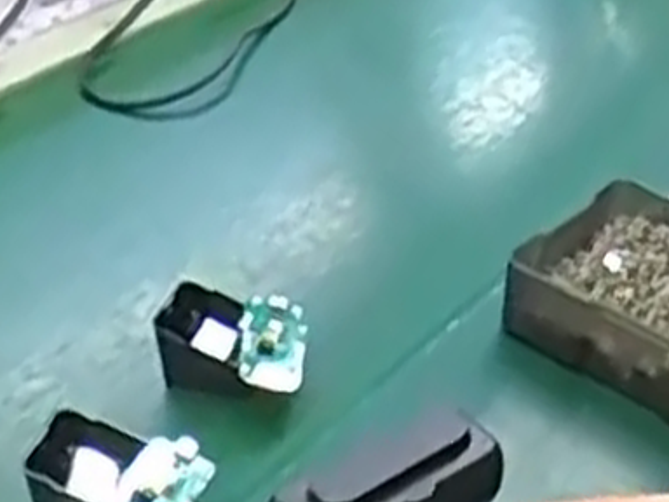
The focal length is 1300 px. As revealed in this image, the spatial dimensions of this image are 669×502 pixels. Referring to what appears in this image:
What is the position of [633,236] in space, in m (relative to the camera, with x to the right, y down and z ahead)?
(0.168, -0.008, 0.720)

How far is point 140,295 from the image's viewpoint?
2.346ft

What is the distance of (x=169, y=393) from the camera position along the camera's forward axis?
2.134 feet

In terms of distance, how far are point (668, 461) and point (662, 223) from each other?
0.16 meters

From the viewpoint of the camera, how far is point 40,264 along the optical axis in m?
0.81

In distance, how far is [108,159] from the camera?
2.878 ft

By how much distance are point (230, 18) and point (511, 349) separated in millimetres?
475

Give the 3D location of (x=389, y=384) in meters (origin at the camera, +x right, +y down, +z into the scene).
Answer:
(0.029, 0.068, 0.664)

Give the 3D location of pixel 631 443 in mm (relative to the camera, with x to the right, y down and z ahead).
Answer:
(146, 95, 630)

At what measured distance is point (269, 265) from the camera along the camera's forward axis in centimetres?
75.1

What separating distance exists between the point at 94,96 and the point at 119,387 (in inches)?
13.19

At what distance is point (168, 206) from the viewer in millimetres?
824

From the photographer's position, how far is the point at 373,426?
2.081 ft

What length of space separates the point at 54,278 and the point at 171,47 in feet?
0.84

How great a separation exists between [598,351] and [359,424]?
12.8 centimetres

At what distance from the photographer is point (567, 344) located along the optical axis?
0.66 meters

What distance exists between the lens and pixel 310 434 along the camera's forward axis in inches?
24.70
